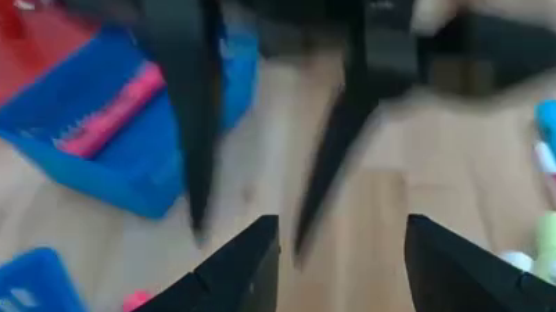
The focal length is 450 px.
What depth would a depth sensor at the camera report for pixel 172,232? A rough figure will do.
27 cm
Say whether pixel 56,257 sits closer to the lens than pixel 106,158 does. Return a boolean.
True
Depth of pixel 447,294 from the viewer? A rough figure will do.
8 cm
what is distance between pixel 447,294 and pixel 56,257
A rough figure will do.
17 cm
